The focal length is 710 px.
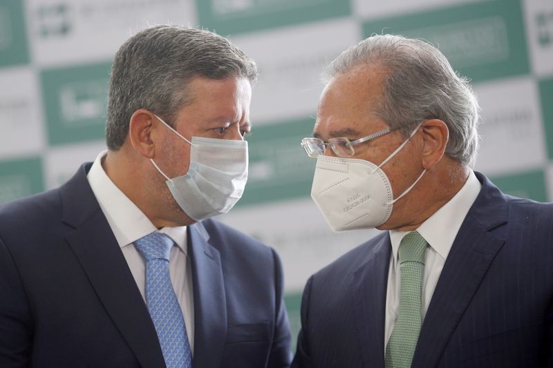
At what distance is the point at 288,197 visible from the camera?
13.8 ft

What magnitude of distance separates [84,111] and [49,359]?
256 cm

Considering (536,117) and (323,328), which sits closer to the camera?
(323,328)

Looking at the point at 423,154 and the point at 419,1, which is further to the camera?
the point at 419,1

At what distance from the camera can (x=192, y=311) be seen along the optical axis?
7.89 feet

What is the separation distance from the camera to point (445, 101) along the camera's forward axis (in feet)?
7.48

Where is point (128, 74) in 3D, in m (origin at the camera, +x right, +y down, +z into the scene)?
(-0.52, -0.38, 2.46)

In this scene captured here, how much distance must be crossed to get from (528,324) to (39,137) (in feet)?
11.1

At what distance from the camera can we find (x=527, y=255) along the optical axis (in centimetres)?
205

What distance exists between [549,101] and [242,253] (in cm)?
226

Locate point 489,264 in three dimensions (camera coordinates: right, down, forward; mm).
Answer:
(623, 235, 2074)

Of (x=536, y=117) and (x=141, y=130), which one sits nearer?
(x=141, y=130)

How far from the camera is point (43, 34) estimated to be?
14.8 ft

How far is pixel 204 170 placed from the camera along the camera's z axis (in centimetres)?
241

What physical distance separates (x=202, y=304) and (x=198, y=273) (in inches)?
4.6

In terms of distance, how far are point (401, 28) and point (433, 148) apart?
207 centimetres

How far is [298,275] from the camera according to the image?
4172 mm

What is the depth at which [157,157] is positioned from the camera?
242cm

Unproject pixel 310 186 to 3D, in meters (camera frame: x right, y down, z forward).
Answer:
(0.20, 0.01, 4.19)

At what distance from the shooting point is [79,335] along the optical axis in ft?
7.02

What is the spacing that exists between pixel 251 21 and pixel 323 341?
2.47m
